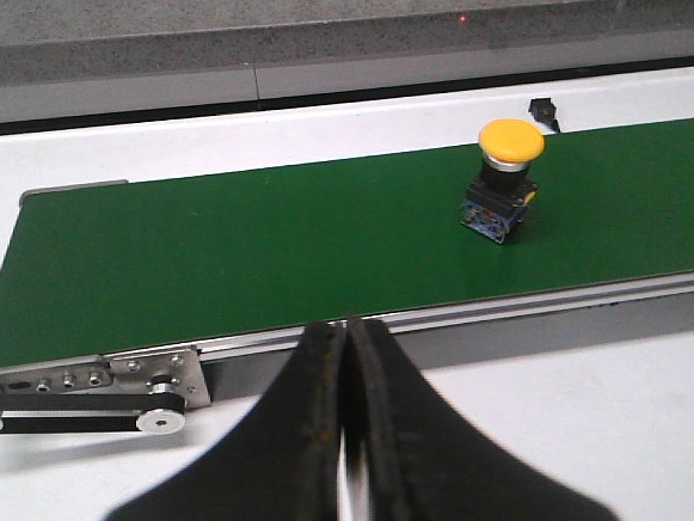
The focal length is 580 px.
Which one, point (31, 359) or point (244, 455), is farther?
point (31, 359)

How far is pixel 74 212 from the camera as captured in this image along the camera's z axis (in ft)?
1.367

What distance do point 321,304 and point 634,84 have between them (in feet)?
1.567

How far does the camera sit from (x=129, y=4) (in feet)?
1.861

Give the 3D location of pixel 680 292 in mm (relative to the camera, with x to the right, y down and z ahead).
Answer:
(213, 20, 382)

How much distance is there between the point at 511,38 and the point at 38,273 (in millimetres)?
477

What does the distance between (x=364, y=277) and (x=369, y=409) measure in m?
0.288

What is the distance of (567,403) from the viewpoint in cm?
39.2

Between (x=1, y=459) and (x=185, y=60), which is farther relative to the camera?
(x=185, y=60)

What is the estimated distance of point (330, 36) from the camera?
1.814 ft

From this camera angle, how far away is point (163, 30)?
1.748ft

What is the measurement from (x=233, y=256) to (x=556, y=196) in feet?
0.753

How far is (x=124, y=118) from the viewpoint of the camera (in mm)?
608

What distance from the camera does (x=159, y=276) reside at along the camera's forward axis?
377mm

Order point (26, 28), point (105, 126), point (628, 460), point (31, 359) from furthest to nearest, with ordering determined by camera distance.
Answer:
1. point (105, 126)
2. point (26, 28)
3. point (628, 460)
4. point (31, 359)

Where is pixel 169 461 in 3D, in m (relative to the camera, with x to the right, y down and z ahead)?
(-0.110, 0.124, 0.371)

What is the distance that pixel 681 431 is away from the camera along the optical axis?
1.240ft

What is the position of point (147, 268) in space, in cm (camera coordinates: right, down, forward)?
(-13.0, 0.5, 38.1)

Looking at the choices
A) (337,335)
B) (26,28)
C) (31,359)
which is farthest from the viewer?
(26,28)

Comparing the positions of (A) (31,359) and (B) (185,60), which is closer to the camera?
(A) (31,359)

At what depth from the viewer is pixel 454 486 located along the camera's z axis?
0.205 feet

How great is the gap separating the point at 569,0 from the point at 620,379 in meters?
0.368

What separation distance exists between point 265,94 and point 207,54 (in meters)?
0.079
